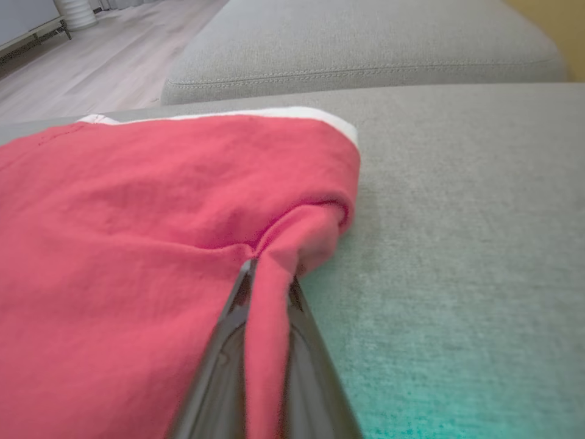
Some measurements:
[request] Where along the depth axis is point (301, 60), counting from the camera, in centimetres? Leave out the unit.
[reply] 40.7
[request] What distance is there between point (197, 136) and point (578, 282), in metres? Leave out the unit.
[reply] 0.151
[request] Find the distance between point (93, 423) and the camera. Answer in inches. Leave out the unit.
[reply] 2.5
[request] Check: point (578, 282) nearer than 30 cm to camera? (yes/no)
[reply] Yes
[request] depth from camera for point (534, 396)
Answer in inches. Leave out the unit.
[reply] 3.3
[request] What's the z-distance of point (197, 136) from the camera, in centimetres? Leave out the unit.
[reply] 12.4
